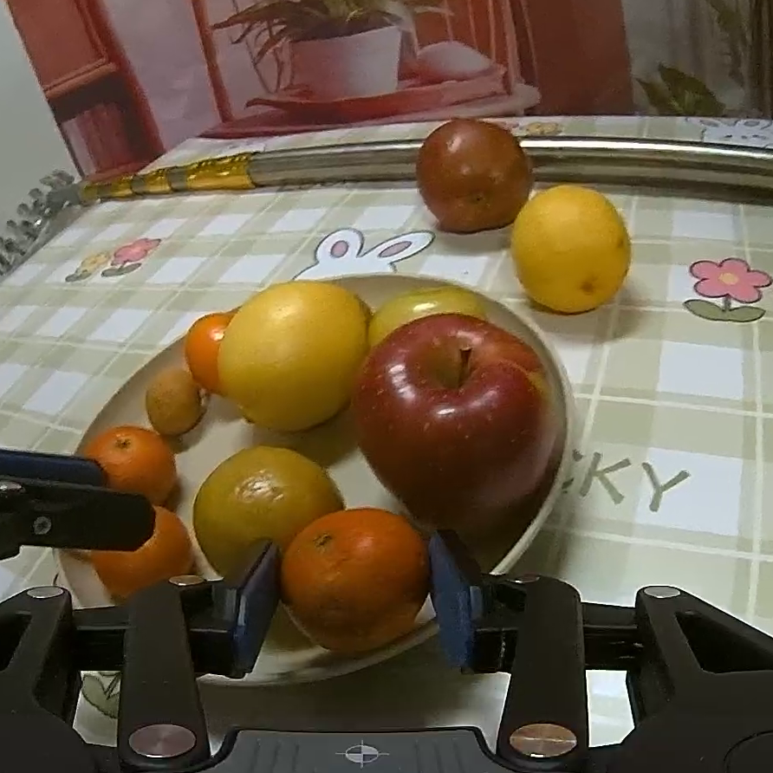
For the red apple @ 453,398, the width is 6 cm.
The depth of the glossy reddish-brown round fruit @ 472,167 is 32 cm.
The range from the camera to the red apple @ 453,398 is 17 cm.
